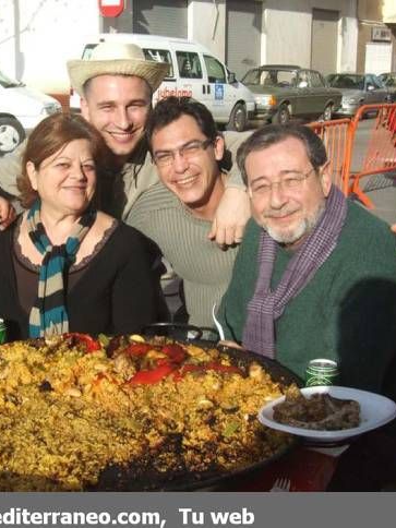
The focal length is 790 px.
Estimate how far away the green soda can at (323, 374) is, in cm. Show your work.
Opposite edges: (305, 372), (338, 372)
Actual size ~ 10.4 cm
Size in the image = 338 - 305 = 33 px
Depth = focal length * actual size / size in the image = 790 * 10.4 / 33 = 249.0 cm
